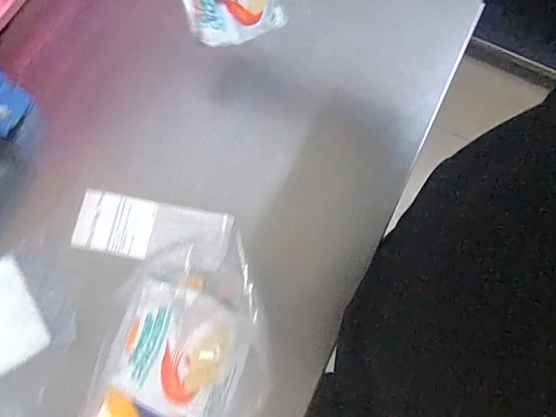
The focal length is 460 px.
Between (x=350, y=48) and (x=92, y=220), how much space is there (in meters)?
0.436

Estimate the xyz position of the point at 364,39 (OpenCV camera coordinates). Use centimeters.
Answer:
(12.4, -24.3, 65.3)

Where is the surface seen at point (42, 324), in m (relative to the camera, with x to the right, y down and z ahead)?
(-0.240, 0.118, 0.467)

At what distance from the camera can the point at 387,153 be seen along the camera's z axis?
2.421 feet

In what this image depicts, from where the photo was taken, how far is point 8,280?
476mm

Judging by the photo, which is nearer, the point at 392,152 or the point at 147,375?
the point at 147,375

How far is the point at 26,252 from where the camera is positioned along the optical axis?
1.585 feet

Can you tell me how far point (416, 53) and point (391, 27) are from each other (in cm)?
5.2

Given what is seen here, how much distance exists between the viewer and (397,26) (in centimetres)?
61.8

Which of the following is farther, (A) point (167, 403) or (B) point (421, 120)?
(B) point (421, 120)

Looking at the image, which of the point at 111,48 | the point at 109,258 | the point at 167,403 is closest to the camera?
the point at 167,403

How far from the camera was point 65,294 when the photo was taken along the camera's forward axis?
1.560 ft

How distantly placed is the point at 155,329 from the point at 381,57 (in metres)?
0.496

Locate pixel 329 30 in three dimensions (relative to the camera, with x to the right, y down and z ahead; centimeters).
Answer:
(7.5, -25.9, 66.1)

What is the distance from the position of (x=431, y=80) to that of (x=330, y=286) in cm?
32.7

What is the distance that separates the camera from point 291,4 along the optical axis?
640 mm

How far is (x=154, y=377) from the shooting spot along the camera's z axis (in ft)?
1.212

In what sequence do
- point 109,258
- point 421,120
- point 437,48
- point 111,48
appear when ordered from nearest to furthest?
point 109,258 < point 437,48 < point 421,120 < point 111,48

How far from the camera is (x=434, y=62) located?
63.3cm

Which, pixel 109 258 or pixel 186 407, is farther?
pixel 109 258

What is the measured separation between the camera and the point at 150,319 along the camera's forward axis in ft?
1.263

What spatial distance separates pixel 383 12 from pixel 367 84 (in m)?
0.120

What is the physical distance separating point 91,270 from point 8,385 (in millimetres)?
130
